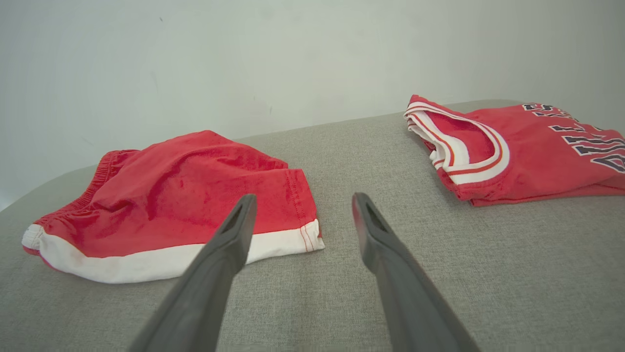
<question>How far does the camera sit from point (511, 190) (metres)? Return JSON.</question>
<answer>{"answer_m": 0.197}</answer>
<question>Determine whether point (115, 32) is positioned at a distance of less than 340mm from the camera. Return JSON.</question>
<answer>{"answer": false}</answer>
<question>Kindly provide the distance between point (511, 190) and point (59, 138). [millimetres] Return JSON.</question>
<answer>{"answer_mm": 1070}</answer>
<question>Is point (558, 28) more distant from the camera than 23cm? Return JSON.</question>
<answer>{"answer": true}</answer>
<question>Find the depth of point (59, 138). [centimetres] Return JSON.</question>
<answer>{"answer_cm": 69.1}</answer>
